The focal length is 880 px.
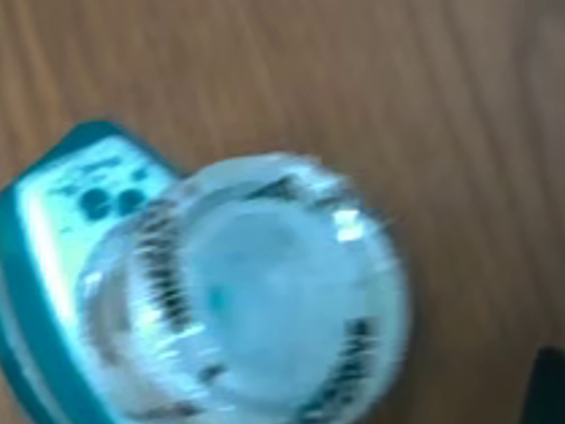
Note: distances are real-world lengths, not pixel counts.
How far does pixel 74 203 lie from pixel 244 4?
184 millimetres

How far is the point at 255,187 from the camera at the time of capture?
10.1 centimetres

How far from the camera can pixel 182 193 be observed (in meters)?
0.098

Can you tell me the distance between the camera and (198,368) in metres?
0.094

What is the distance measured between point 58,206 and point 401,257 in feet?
0.608

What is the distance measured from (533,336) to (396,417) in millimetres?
56

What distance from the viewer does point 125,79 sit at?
0.281 meters

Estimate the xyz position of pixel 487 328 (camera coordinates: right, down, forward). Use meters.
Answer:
(0.062, 0.036, 0.310)

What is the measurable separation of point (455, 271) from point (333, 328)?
0.216 m

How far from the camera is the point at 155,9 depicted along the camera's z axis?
0.290 metres

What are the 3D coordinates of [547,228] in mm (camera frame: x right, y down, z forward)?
(85, 4, 326)

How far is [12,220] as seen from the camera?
0.437 feet

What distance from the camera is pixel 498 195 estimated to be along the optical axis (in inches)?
12.67

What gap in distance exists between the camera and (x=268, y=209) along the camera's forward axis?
0.101 m

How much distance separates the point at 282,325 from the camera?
0.321ft

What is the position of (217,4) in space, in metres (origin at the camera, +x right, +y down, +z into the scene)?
(-0.022, -0.071, 0.298)
